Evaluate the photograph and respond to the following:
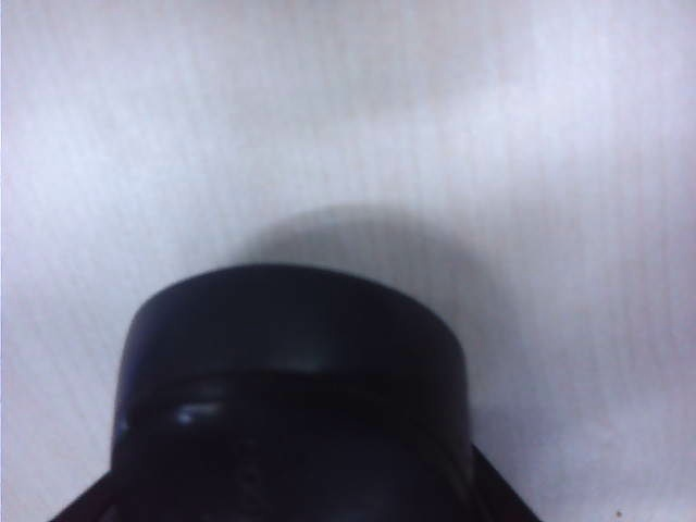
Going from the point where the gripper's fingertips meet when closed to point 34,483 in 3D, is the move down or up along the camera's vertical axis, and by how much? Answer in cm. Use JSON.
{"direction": "down", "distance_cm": 2.2}

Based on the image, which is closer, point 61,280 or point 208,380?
point 208,380

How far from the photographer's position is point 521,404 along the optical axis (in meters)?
0.097

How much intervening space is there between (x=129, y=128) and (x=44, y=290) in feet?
0.139

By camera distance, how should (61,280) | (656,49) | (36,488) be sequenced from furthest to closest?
(36,488), (61,280), (656,49)

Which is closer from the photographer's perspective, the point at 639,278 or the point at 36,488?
the point at 639,278

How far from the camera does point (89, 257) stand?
0.098m

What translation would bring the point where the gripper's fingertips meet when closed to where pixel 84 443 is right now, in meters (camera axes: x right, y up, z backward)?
(-0.057, -0.007, -0.025)

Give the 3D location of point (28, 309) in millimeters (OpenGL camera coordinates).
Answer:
(-70, -11, -106)

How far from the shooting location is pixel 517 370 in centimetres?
9.4

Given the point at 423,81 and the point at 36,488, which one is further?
the point at 36,488

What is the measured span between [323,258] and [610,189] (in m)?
0.049

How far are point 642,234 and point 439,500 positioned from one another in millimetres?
53

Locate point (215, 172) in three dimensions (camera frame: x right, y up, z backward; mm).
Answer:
(-24, 15, -87)

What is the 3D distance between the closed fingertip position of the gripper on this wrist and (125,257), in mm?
52

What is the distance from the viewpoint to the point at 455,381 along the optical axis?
0.083 m

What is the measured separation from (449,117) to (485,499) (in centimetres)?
6.3

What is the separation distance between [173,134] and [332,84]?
0.029 metres

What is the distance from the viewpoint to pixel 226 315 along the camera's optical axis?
7.5 centimetres

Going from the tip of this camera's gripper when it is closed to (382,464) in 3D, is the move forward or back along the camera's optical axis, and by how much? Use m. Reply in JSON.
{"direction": "back", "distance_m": 0.023}

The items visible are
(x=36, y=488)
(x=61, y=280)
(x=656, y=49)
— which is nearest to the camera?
(x=656, y=49)

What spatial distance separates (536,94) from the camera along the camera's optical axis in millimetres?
74

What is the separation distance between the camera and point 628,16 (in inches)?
2.71

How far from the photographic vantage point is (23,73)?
8.5 cm

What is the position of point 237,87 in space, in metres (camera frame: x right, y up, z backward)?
(-0.019, 0.028, -0.081)

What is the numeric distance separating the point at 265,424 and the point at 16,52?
0.075 meters

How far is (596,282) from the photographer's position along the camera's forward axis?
8.5 cm
